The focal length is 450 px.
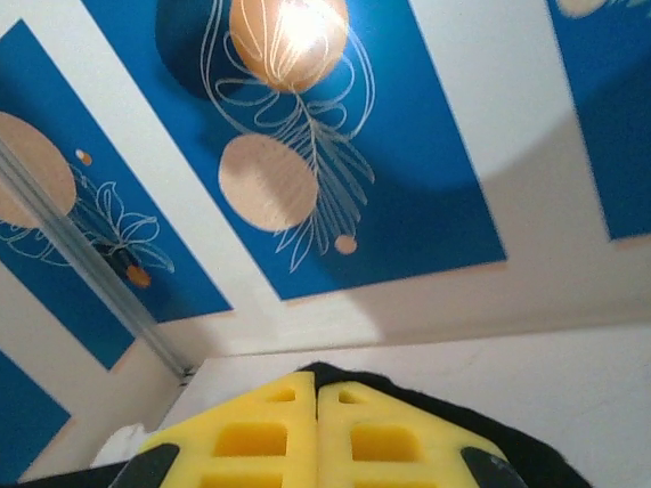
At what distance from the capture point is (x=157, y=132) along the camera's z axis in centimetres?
71.0

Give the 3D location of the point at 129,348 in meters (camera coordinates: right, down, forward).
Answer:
(-0.448, 0.238, 1.010)

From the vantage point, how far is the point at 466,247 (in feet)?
2.140

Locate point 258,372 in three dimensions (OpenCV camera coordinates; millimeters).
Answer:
(-140, 265, 927)

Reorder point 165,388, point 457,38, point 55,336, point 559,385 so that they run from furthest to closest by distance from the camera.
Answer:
point 165,388
point 55,336
point 559,385
point 457,38

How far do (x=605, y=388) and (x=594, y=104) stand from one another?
0.342 meters

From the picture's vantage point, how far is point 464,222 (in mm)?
630

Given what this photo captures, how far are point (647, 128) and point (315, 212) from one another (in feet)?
1.416

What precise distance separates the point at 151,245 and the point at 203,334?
9.79 inches

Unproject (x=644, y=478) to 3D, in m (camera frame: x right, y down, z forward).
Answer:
(0.326, 0.240, 0.469)

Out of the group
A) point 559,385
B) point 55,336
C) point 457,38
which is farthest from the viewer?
point 55,336

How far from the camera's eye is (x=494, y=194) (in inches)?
23.28

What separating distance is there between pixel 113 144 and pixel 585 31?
2.292ft

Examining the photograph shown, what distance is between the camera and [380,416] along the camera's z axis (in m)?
0.073

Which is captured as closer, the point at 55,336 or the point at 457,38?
the point at 457,38

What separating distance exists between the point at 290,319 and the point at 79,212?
0.481m

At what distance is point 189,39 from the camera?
598mm

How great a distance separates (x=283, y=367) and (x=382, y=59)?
24.11 inches

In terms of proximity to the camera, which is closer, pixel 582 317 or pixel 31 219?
pixel 582 317

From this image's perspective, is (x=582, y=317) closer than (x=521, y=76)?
No

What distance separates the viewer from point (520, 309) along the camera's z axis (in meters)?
0.685

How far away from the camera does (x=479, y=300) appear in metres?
0.701

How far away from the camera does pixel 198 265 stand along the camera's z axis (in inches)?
34.27
